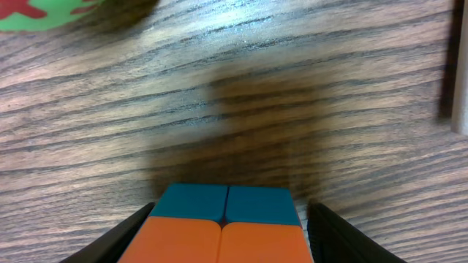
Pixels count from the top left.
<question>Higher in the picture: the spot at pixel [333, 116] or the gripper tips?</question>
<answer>the spot at pixel [333, 116]</answer>
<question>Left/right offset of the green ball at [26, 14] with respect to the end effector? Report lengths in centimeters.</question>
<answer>4.5 cm to the left</answer>
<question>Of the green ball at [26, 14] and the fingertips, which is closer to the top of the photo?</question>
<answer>the green ball at [26, 14]</answer>
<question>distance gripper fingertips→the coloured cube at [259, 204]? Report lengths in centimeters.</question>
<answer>1.7 cm</answer>
